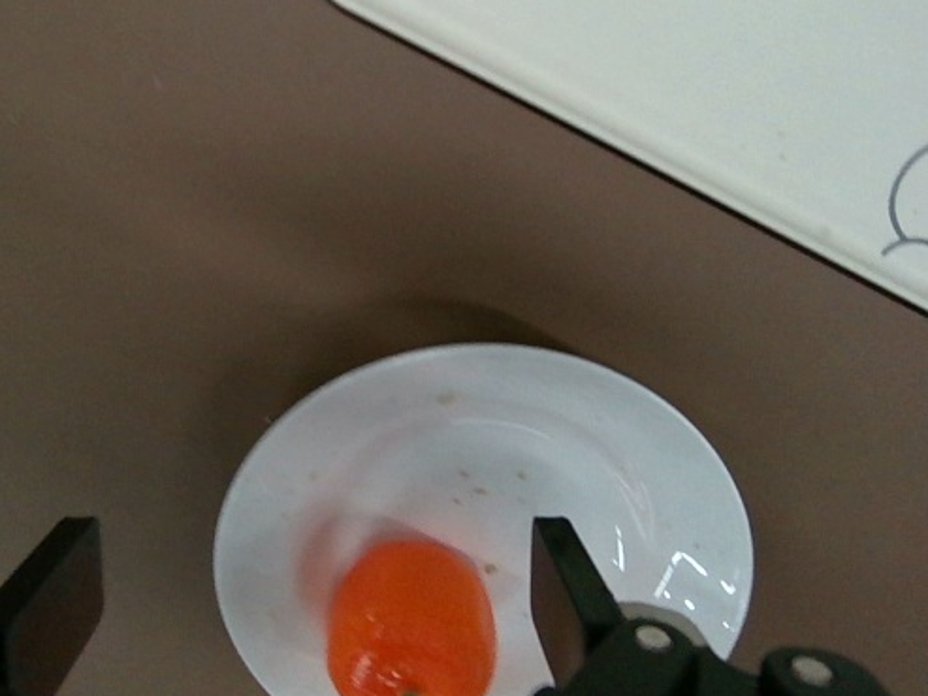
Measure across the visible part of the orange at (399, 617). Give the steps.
Physical size ~ 7.1 cm
Endpoints: (328, 617), (492, 617)
Size in pixels = 492 - 328 = 164 px
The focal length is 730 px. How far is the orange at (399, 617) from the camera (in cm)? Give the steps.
Depth = focal length * physical size / size in pixels = 730 * 7.1 / 164 = 31.6 cm
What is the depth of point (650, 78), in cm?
27.0
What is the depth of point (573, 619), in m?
0.117
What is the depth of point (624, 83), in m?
0.271
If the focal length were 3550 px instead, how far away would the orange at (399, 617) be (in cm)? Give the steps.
Depth = focal length * physical size / size in pixels = 3550 * 7.1 / 164 = 153.7 cm
